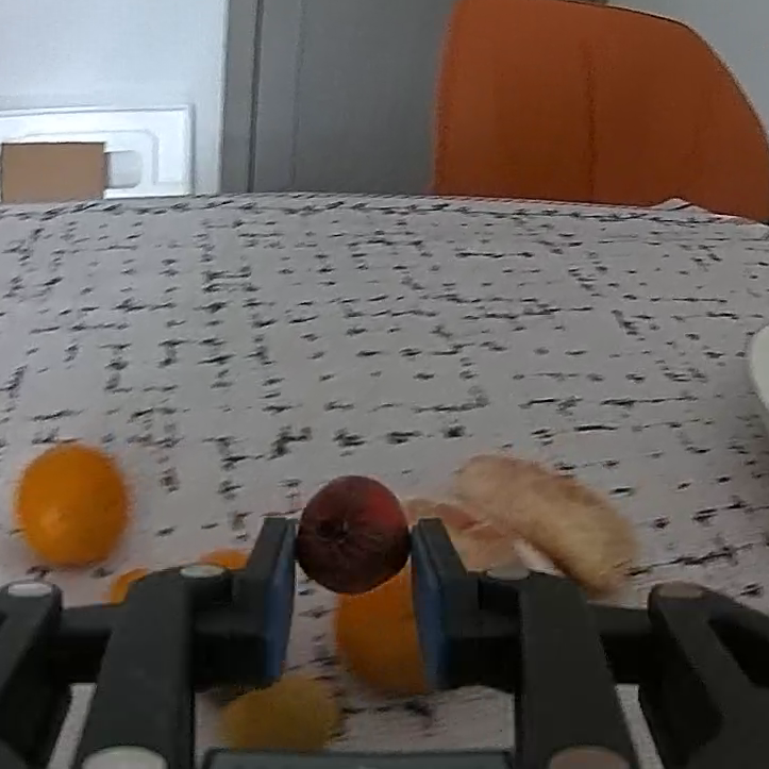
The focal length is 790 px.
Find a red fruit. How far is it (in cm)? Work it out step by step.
Position in the image: (351, 544)
Edge pixels: (352, 477), (352, 594)
Size in pixels = 594 - 477 = 117 px
Real size ≈ 2.3 cm
Depth = focal length * real size / size in pixels = 790 * 2.3 / 117 = 15.5 cm
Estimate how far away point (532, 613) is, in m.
0.09
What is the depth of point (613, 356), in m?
0.39
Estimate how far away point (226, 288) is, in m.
0.42
